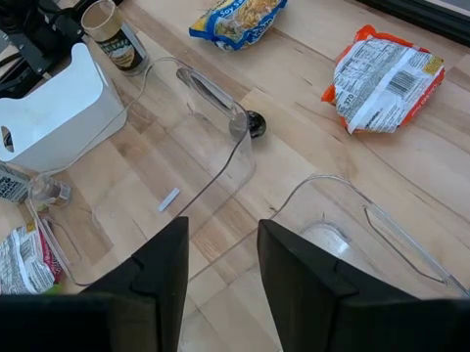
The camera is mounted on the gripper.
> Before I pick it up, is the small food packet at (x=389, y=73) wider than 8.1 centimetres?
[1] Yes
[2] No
[1]
